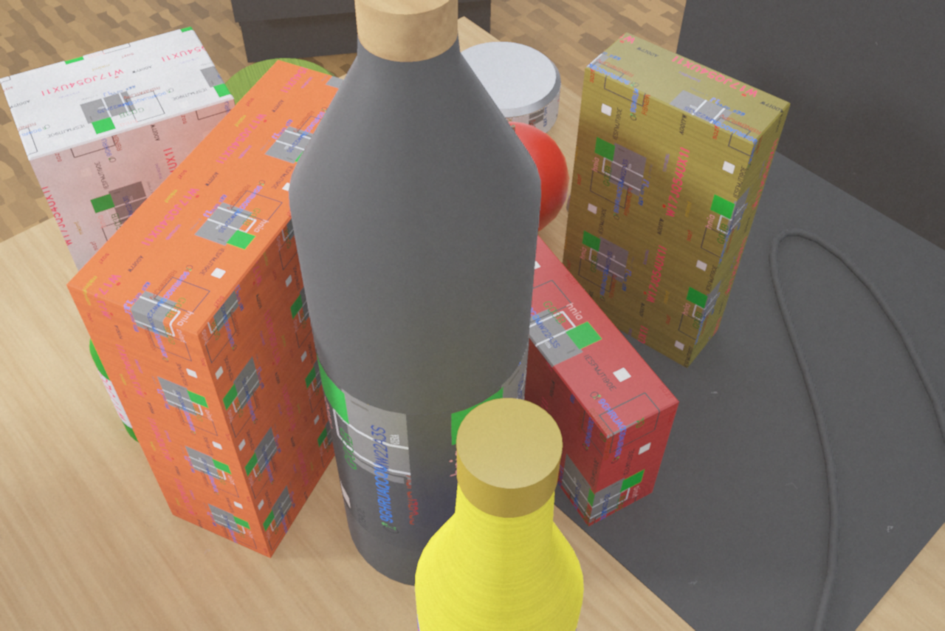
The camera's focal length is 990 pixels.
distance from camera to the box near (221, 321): 0.38 m.
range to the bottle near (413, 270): 0.32 m.
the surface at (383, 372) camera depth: 0.36 m.
